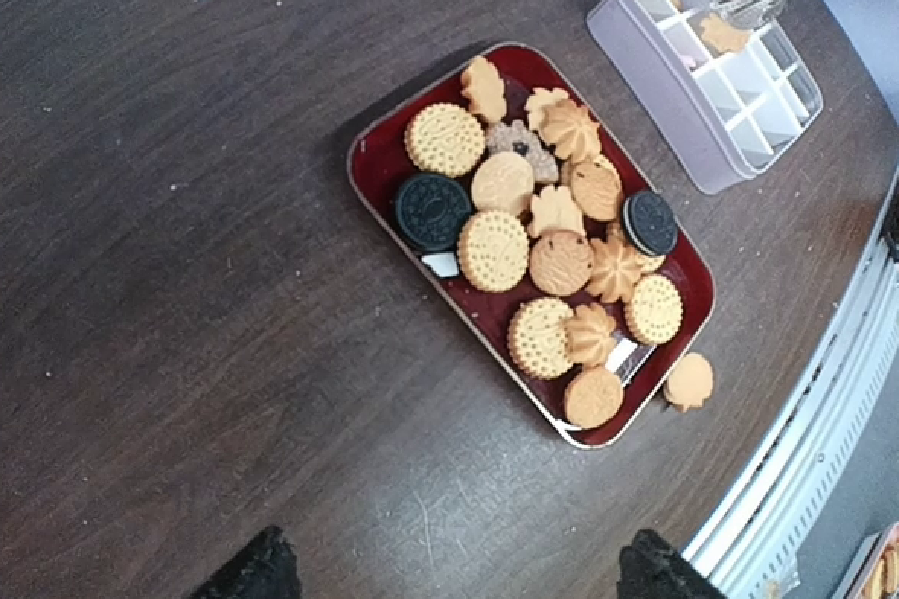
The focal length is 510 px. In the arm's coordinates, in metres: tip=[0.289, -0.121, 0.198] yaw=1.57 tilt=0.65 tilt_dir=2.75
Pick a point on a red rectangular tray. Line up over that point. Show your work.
Red rectangular tray: pixel (381, 165)
Where the gripper would land: (362, 446)
Error right in the picture ≈ 0.005 m
Error up in the picture ≈ 0.162 m
Picture right, in the arm's axes = (cos(yaw), sin(yaw)) = (cos(1.57), sin(1.57)) = (0.001, 1.000)
Picture up, in the arm's axes = (-sin(yaw), cos(yaw)) = (-1.000, 0.001)
Move = error right · picture right + error up · picture up = 0.005 · (0.001, 1.000) + 0.162 · (-1.000, 0.001) = (-0.162, 0.005) m
Goal = tip + move = (0.289, -0.121) + (-0.162, 0.005) = (0.127, -0.116) m
Length of the move = √((-0.162)² + 0.005²) = 0.162 m
Already lined up (within 0.02 m)? 0.162 ≥ 0.02, so no
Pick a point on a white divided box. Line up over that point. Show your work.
White divided box: pixel (730, 110)
Where the gripper would land: (362, 446)
Error right in the picture ≈ 0.260 m
Error up in the picture ≈ 0.235 m
Picture right, in the arm's axes = (cos(yaw), sin(yaw)) = (cos(1.57), sin(1.57)) = (0.001, 1.000)
Picture up, in the arm's axes = (-sin(yaw), cos(yaw)) = (-1.000, 0.001)
Move = error right · picture right + error up · picture up = 0.260 · (0.001, 1.000) + 0.235 · (-1.000, 0.001) = (-0.235, 0.260) m
Goal = tip + move = (0.289, -0.121) + (-0.235, 0.260) = (0.054, 0.139) m
Length of the move = √((-0.235)² + 0.260²) = 0.350 m
Already lined up (within 0.02 m)? 0.350 ≥ 0.02, so no
